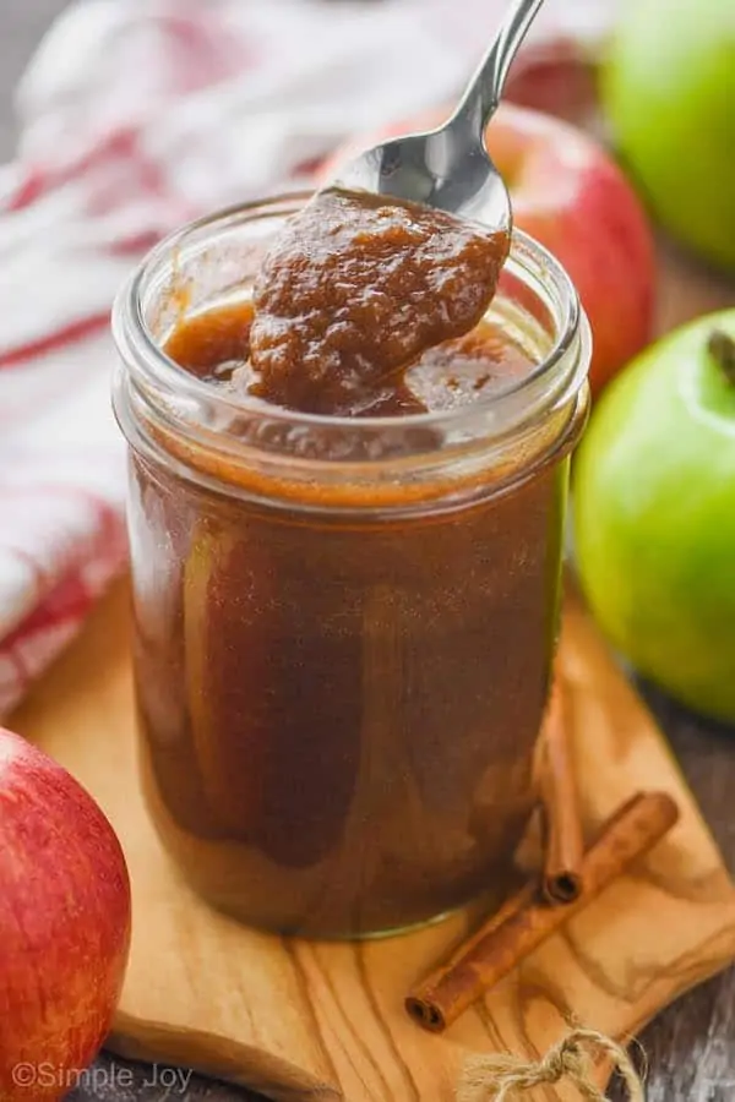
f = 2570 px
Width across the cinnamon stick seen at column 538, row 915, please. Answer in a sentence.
I'd put it at 0.009 metres.
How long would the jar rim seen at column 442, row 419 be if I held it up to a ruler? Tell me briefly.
About 0.077 metres, I think.
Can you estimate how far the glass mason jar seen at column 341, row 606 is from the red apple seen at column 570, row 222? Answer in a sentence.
That's roughly 0.181 metres.
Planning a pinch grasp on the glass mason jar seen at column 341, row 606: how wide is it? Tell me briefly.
Somewhere near 0.070 metres.
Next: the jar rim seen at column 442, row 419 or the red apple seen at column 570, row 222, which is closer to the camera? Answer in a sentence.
The jar rim is in front.
